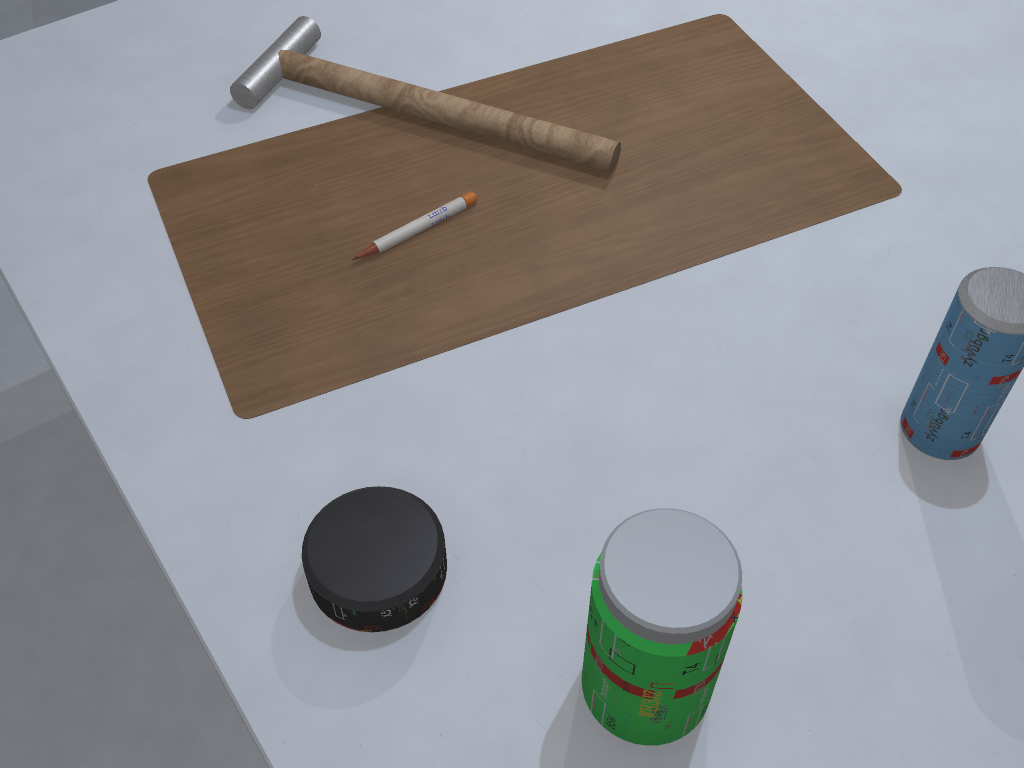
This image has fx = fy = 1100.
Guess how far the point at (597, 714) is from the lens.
Looks like 60.6 cm.

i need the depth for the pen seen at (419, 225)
85.7 cm.

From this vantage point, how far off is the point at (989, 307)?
About 63.1 cm from the camera.

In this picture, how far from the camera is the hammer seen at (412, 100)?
Depth: 93.6 cm.

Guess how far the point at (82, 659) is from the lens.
Around 131.7 cm.

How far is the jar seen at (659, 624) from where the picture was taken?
It's about 50.3 cm away.

